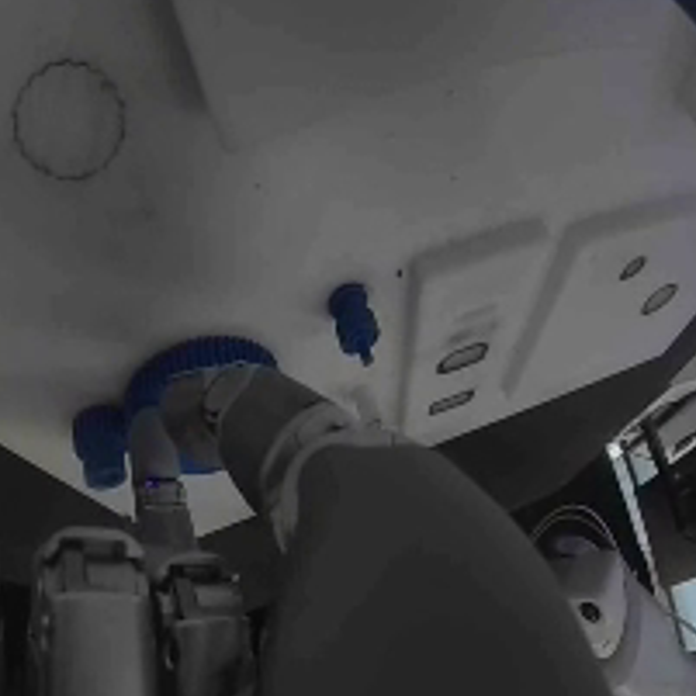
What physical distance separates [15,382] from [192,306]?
0.062m

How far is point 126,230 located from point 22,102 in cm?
3.8

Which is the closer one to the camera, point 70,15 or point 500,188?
point 70,15

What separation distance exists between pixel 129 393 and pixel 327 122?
0.317 ft

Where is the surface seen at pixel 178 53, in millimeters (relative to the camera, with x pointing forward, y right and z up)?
(85, -31, 49)

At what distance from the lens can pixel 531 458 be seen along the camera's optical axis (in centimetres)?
45.1

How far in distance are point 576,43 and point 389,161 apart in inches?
2.08

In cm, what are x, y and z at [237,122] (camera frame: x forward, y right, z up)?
(8.7, -2.0, 3.6)

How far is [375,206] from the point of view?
137mm

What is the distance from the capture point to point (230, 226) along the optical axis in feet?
0.400

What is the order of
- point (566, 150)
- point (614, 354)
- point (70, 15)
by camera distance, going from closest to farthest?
point (70, 15), point (566, 150), point (614, 354)

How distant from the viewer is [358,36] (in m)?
0.083

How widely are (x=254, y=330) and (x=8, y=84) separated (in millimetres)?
99

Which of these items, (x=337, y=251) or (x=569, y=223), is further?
(x=569, y=223)

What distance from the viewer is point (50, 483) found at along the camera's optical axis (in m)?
0.175

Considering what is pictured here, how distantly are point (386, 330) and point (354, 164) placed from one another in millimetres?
73

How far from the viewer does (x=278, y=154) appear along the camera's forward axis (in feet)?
0.367

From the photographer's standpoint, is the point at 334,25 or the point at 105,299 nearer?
the point at 334,25

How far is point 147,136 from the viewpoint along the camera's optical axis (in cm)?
9.4

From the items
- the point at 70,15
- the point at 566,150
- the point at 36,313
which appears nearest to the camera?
the point at 70,15

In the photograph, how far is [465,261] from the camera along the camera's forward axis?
16.1cm

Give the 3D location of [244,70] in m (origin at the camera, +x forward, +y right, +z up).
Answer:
(0.080, -0.017, 0.041)

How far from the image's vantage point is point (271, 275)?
0.142m
